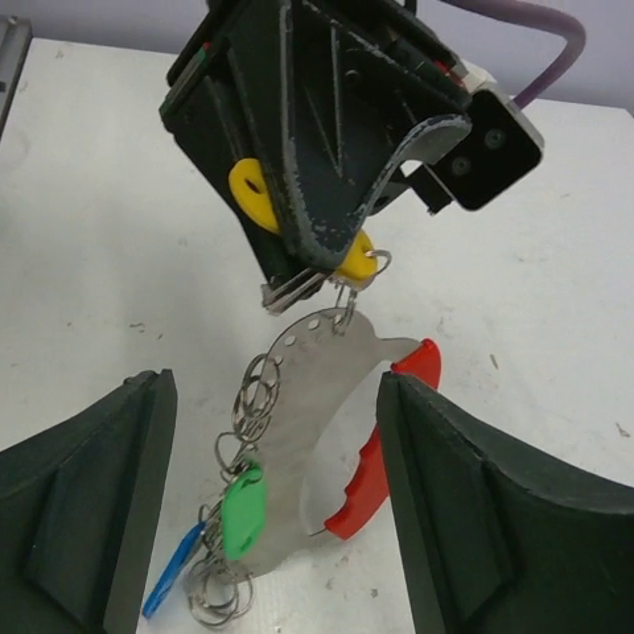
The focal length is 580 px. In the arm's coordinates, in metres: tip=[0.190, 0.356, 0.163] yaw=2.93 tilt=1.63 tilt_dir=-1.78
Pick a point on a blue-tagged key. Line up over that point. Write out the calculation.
Blue-tagged key: at (188, 547)
Where the gripper would land: (212, 588)
Offset right in the picture ~ -0.013 m
Offset up in the picture ~ 0.013 m
Picture right, in the arm's axes = (cos(yaw), sin(yaw)) = (cos(2.93), sin(2.93)) = (-0.978, 0.210)
Picture up, in the arm's axes = (-sin(yaw), cos(yaw)) = (-0.210, -0.978)
Move = offset right * picture right + offset up * picture up = -0.013 * (-0.978, 0.210) + 0.013 * (-0.210, -0.978) = (0.010, -0.015) m
Goal = tip + move = (0.190, 0.356) + (0.010, -0.015) = (0.200, 0.341) m
Length of the move = sqrt(0.010**2 + (-0.015)**2) = 0.018 m
Lined up already (within 0.02 m)? 0.018 < 0.02, so yes
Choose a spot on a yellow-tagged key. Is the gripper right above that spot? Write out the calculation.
Yellow-tagged key: at (247, 178)
Where the gripper would land: (212, 588)
Offset right in the picture ~ -0.015 m (measured in the arm's xy plane; from this camera angle, the point appears right of the landing spot)
Offset up in the picture ~ 0.031 m
Picture right, in the arm's axes = (cos(yaw), sin(yaw)) = (cos(2.93), sin(2.93)) = (-0.978, 0.210)
Picture up, in the arm's axes = (-sin(yaw), cos(yaw)) = (-0.210, -0.978)
Move = offset right * picture right + offset up * picture up = -0.015 * (-0.978, 0.210) + 0.031 * (-0.210, -0.978) = (0.008, -0.033) m
Goal = tip + move = (0.190, 0.356) + (0.008, -0.033) = (0.198, 0.323) m
Length of the move = sqrt(0.008**2 + (-0.033)**2) = 0.034 m
Lined up (within 0.02 m)? 0.034 >= 0.02, so no
